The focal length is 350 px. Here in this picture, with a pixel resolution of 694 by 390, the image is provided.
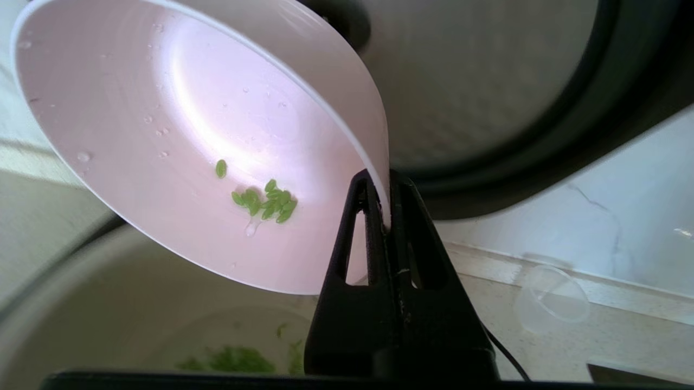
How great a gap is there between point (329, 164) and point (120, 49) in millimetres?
97

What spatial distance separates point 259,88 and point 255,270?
0.09 metres

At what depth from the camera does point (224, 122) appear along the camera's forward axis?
0.562 ft

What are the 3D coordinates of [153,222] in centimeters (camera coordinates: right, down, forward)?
(-9.4, 1.3, 16.8)

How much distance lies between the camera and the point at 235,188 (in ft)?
0.62

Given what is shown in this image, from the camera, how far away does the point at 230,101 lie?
16.1cm

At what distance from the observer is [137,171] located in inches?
6.42

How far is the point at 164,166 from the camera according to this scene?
0.562 ft

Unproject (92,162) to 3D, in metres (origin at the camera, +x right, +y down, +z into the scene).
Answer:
(-0.109, -0.014, 0.148)

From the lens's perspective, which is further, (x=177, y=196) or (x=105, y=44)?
(x=177, y=196)

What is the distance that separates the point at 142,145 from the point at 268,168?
0.06 meters

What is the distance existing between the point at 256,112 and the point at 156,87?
4.5 cm

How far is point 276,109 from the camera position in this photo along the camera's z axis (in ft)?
0.52

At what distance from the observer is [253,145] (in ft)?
0.59

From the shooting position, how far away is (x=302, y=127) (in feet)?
0.53

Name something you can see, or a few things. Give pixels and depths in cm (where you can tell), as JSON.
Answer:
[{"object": "small clear cup", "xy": [553, 298]}, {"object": "bowl", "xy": [179, 141], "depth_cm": 17.3}]

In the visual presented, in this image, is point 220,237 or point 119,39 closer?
point 119,39
